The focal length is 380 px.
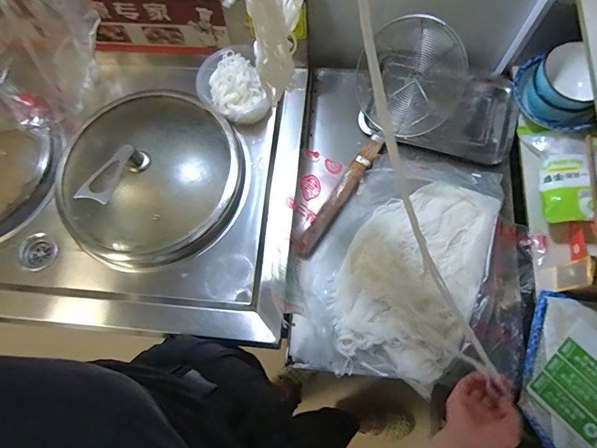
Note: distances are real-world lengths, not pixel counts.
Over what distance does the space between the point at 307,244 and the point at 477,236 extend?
308mm

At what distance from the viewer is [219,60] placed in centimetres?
69.3

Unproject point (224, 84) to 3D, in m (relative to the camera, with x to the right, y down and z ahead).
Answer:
(-0.131, -0.249, 0.687)

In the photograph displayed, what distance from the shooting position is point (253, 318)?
24.17 inches

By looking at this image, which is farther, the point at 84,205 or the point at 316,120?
the point at 316,120

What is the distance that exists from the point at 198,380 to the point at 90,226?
352mm

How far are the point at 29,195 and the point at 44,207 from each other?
0.031 m

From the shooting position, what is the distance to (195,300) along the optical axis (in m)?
0.633

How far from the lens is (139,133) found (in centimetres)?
68.2

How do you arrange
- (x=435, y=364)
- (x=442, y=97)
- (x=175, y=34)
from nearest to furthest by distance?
(x=435, y=364)
(x=175, y=34)
(x=442, y=97)

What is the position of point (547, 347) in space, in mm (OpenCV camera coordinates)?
(405, 200, 609)

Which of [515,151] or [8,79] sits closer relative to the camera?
[8,79]

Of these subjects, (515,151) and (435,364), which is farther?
(515,151)

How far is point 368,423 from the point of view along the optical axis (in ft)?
3.922

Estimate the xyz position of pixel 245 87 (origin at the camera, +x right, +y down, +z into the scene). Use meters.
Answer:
(-0.093, -0.240, 0.676)

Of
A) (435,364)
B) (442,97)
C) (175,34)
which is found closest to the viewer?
(435,364)

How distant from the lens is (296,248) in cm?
65.3

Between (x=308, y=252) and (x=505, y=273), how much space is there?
0.359 metres

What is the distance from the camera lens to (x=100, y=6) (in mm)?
653

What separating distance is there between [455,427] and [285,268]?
320mm

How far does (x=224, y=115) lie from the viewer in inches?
27.89

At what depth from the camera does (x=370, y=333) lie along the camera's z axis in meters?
0.645

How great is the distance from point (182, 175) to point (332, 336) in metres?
0.378
